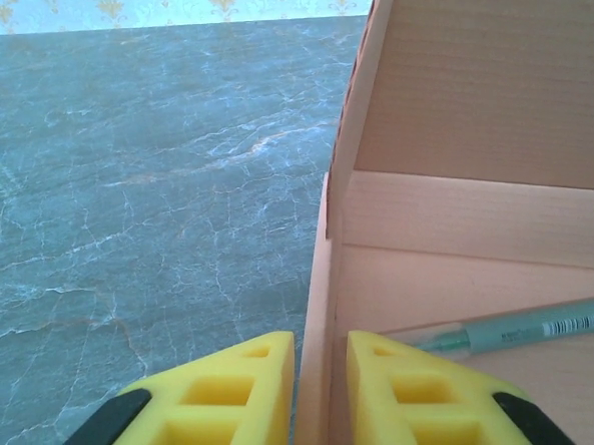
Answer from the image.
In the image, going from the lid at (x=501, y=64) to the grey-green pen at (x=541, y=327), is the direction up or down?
Down
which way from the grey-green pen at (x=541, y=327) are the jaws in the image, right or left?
Left
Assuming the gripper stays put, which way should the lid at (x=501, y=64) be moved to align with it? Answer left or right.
Left
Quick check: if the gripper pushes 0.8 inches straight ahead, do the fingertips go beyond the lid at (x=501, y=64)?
No
